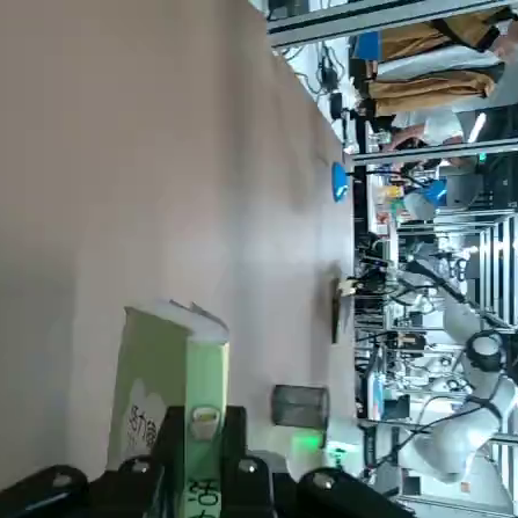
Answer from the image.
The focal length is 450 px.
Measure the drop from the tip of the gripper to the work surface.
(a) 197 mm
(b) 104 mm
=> a
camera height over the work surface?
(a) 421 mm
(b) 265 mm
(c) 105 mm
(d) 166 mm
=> b
